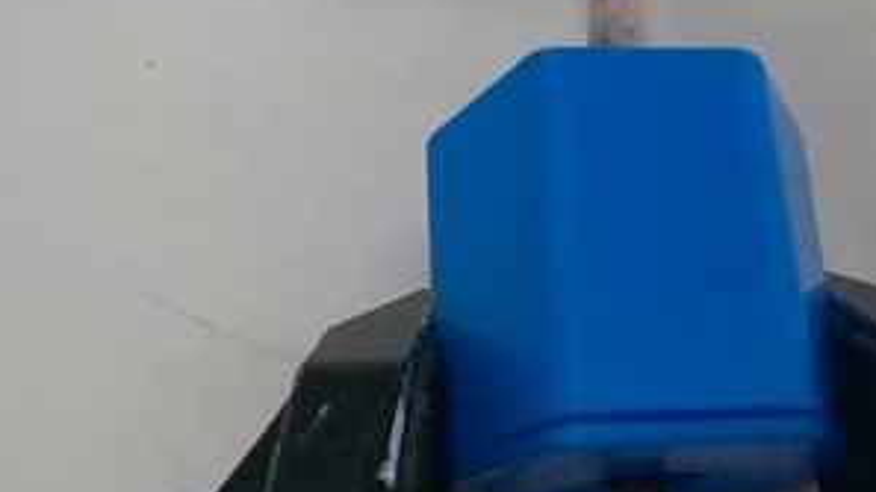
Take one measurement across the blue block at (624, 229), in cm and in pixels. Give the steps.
Physical size ≈ 3.1 cm
Edges: (610, 50), (644, 473)
Size in pixels = √((644 - 610)² + (473 - 50)²) = 424 px
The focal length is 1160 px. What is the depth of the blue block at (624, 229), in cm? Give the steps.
Depth = focal length × physical size / size in pixels = 1160 × 3.1 / 424 = 8.5 cm
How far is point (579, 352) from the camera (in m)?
0.076
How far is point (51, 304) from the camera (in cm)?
10.5
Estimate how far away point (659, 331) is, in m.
0.077
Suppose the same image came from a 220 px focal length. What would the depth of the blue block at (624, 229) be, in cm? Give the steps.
Depth = focal length × physical size / size in pixels = 220 × 3.1 / 424 = 1.6 cm
